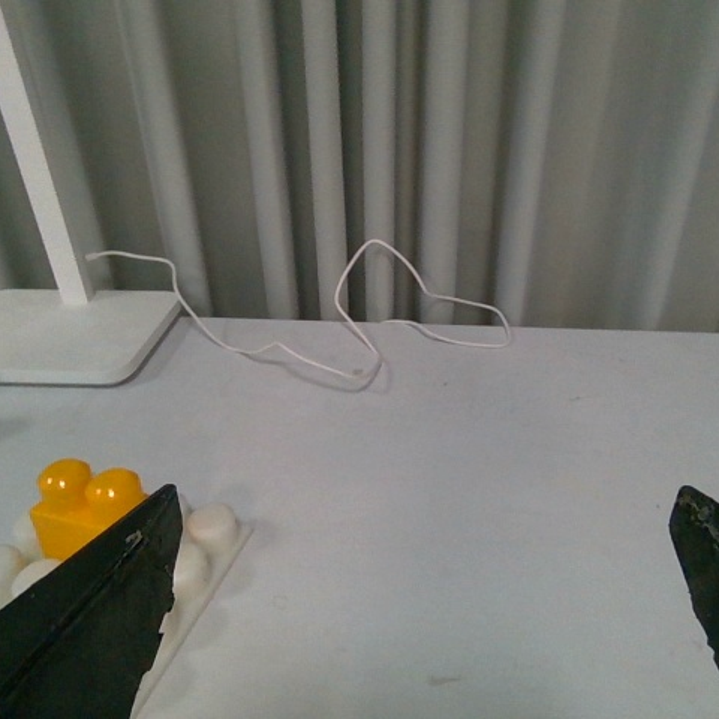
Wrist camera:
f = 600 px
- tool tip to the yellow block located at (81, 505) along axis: 14.8 centimetres
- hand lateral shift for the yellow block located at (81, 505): Left 15.2 centimetres
